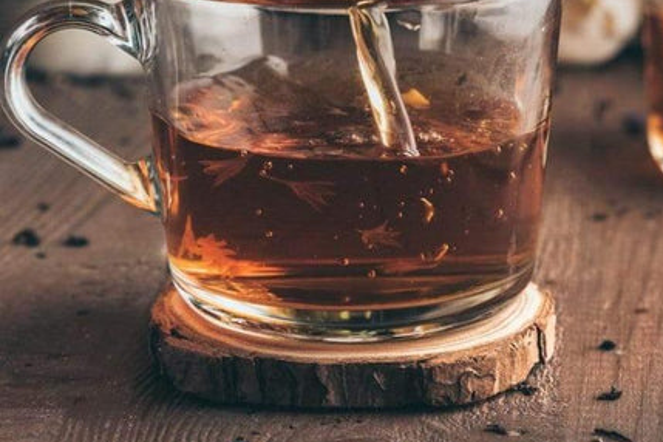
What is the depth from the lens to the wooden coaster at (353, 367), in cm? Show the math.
Opposite edges: (151, 344), (555, 347)
Physical size across the view ≈ 7.9 cm
Size in the image = √((555 − 151)² + (347 − 344)²) = 404 px
Focal length ≈ 2170 px
Distance from the camera = focal length × physical size / size in the image = 2170 × 7.9 / 404 = 42.4 cm
